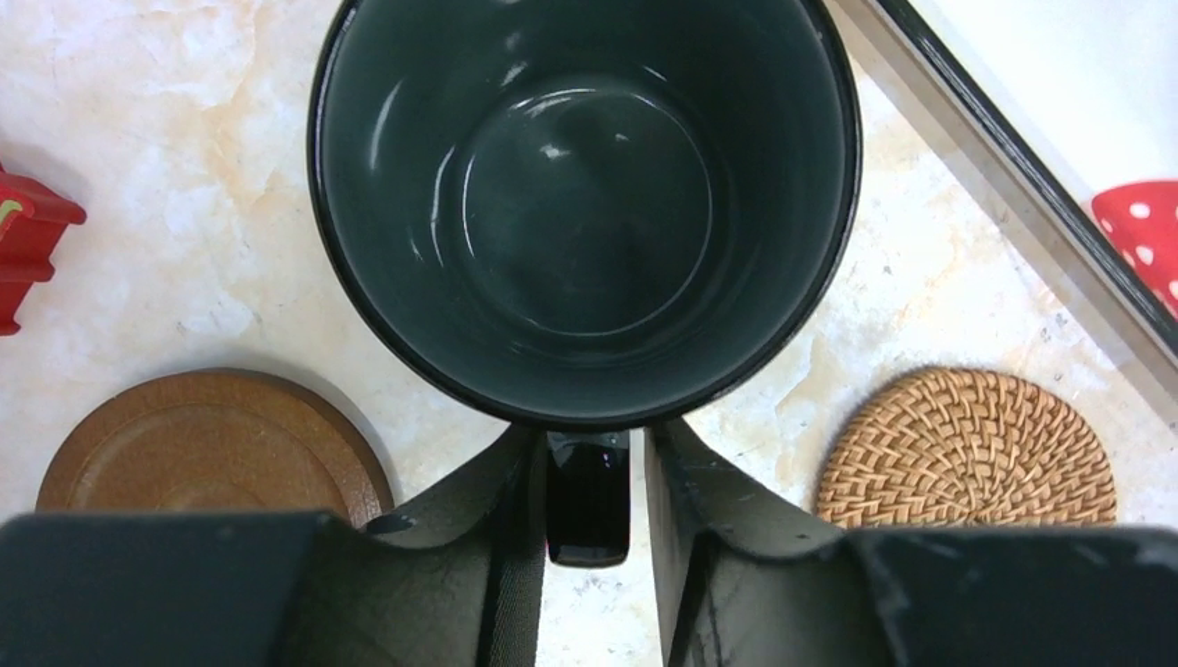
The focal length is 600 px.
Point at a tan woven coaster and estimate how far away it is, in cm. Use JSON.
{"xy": [966, 445], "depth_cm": 19.4}
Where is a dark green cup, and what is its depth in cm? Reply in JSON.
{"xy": [584, 209], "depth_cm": 14.0}
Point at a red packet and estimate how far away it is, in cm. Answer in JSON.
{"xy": [28, 243], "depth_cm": 18.0}
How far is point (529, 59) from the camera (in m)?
0.125
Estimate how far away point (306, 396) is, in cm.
18.8
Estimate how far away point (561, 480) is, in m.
0.117
